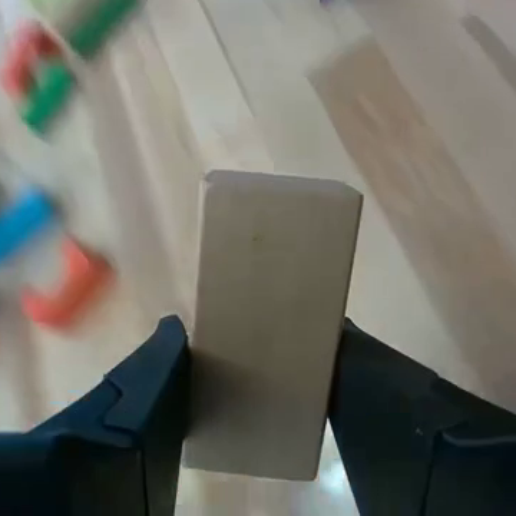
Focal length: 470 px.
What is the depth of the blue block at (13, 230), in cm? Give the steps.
Physical size ≈ 3.4 cm
Opposite edges: (1, 212), (23, 244)
Apparent size = sqrt((23 - 1)^2 + (244 - 212)^2) = 39 px
Distance from the camera = focal length * physical size / apparent size = 470 * 3.4 / 39 = 41.0 cm
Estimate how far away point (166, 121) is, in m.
0.356
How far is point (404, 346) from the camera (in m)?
0.240
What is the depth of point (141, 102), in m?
0.375
